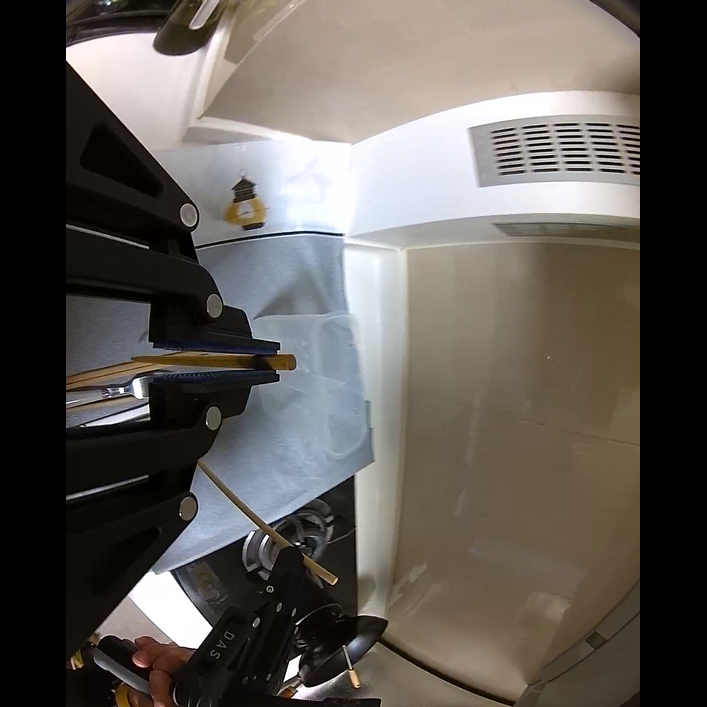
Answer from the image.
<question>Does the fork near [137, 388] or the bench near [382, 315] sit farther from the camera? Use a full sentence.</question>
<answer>Comparing the fork near [137, 388] with the bench near [382, 315], the object at greater depth is the bench.</answer>
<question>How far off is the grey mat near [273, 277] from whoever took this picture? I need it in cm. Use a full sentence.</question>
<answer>Measured from the camera, the grey mat near [273, 277] is 38.8 cm away.</answer>
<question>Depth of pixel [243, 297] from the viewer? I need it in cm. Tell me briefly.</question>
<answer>The distance from the camera to pixel [243, 297] is 36.1 cm.</answer>
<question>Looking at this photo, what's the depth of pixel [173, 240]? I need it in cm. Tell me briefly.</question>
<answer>The distance between the lens and pixel [173, 240] is 6.7 cm.</answer>
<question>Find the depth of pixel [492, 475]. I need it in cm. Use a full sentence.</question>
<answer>In this image, the depth of pixel [492, 475] is roughly 43.9 cm.</answer>
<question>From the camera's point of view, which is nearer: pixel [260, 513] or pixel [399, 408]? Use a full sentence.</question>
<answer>Comparing pixel [260, 513] with pixel [399, 408], the nearer to the camera is pixel [260, 513].</answer>
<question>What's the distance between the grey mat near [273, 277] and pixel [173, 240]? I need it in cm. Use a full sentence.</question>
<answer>Between the grey mat near [273, 277] and pixel [173, 240], the distance is 33.5 cm.</answer>
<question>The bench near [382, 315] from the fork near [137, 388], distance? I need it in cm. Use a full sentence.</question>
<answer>The straight-line distance between the bench near [382, 315] and the fork near [137, 388] is 42.5 cm.</answer>
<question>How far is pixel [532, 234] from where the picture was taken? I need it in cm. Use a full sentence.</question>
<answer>In this image, the depth of pixel [532, 234] is roughly 29.9 cm.</answer>
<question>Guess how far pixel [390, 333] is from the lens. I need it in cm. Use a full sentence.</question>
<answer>From where the picture was taken, pixel [390, 333] is about 54.2 cm away.</answer>
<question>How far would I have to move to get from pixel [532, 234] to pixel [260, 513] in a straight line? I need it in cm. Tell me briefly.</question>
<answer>As the crow flies, pixel [532, 234] to pixel [260, 513] is 53.6 cm.</answer>
